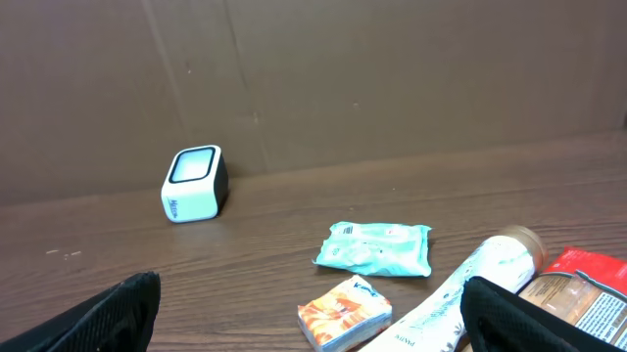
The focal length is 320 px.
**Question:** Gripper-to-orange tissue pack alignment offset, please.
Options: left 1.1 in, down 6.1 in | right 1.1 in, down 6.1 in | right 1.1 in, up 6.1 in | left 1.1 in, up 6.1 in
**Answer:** right 1.1 in, down 6.1 in

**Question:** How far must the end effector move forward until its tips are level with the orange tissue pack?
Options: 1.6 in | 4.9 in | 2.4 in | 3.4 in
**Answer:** 4.9 in

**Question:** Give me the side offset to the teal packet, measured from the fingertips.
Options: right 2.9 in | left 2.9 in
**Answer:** right 2.9 in

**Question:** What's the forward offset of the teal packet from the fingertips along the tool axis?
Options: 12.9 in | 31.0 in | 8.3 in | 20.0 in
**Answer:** 8.3 in

